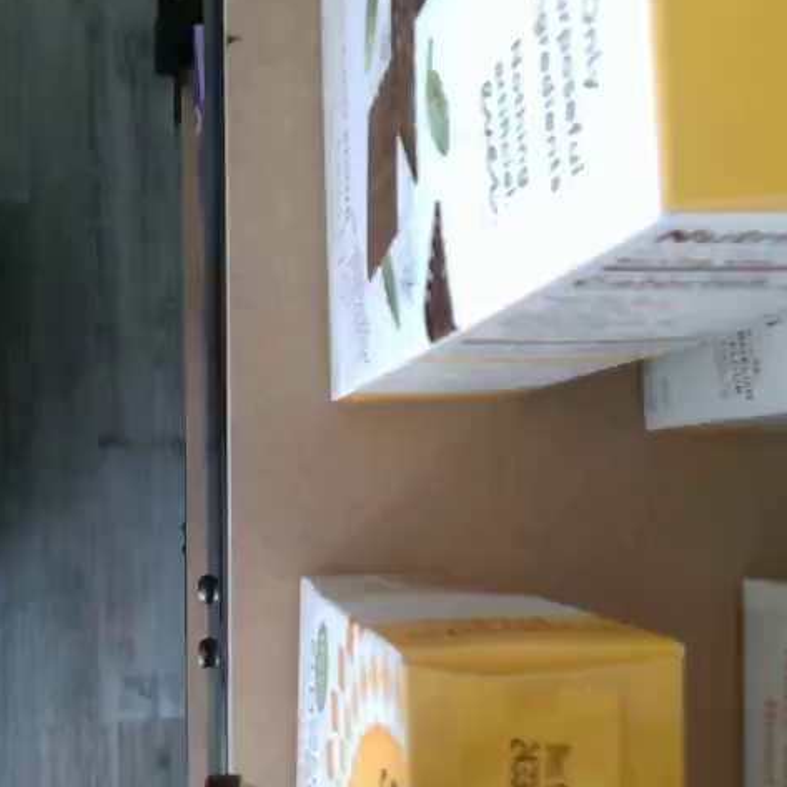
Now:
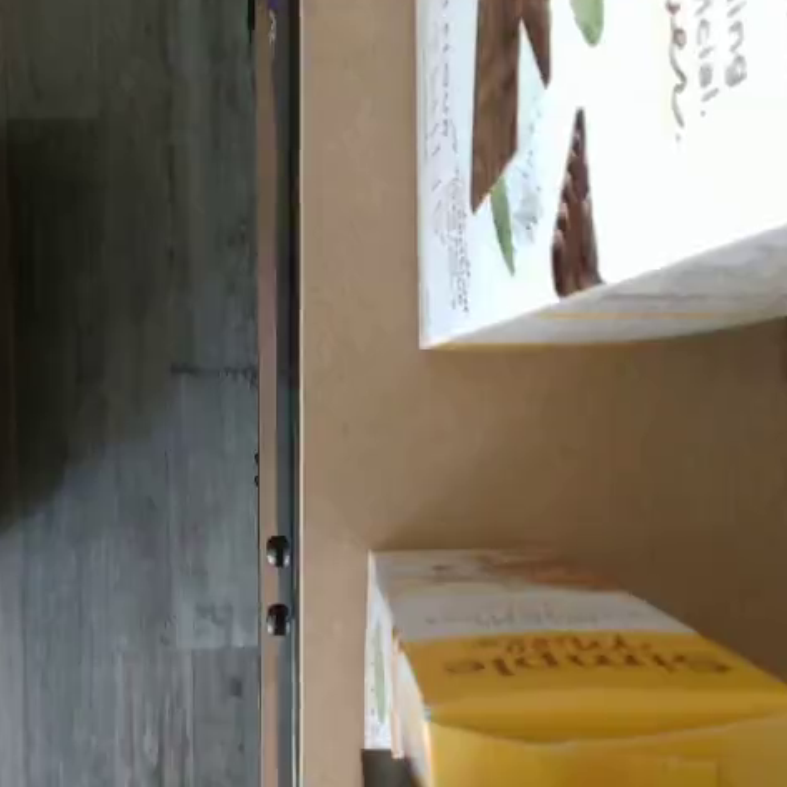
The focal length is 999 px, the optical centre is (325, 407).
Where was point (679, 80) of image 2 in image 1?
[493, 182]
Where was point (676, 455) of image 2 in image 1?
[552, 490]
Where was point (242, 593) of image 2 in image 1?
[168, 663]
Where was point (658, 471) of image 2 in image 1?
[537, 505]
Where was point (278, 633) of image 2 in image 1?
[208, 665]
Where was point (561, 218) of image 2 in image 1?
[429, 282]
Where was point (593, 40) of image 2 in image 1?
[443, 151]
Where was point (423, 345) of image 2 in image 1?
[335, 397]
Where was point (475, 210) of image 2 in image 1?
[370, 279]
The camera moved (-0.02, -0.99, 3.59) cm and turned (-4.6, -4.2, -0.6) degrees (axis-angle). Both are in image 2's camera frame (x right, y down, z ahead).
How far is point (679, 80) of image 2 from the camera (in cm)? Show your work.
Match in image 1: (493, 182)
Lens distortion: small
With the camera's turn undone = (493, 182) rotated by (4.6, 4.2, 0.6) degrees = (577, 94)
Disparity in x = 577 − 679 = -102 px
Pixels from centre = 577 − 325 = 252 px
Depth = (focal length × move right − pixels from centre × move ahead) / disparity = (999 × (-0.02) − 252 × 3.59) / (-102) = (-19.98 − 904.68) / (-102) = -924.66 / (-102) = 9.1 cm
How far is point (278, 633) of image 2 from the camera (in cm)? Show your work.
Match in image 1: (208, 665)
Lens distortion: small
With the camera's turn undone = (208, 665) rotated by (4.6, 4.2, 0.6) degrees = (281, 579)
Disparity in y = 579 − 633 = -54 px
Pixels from centre = 579 − 407 = 172 px
Depth = (focal length × move down − pixels from centre × move ahead) / disparity = (999 × (-0.99) − 172 × 3.59) / (-54) = (-989.01 − 617.48) / (-54) = -1606.49 / (-54) = 29.7 cm
